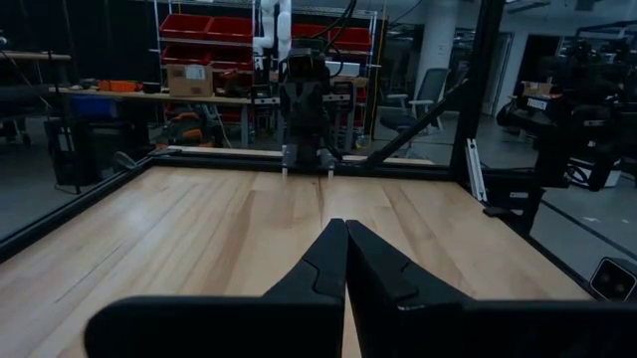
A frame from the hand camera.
Check: the spot at pixel (331, 268) nearer than 0.2 meters to camera?
Answer: yes
Distance between the spot at pixel (415, 48) and the spot at pixel (433, 143) please
Answer: roughly 1.98 meters
Note to self: check how much farther the spot at pixel (433, 143) is from the camera than the spot at pixel (98, 159).
Answer: Roughly 0.79 meters.
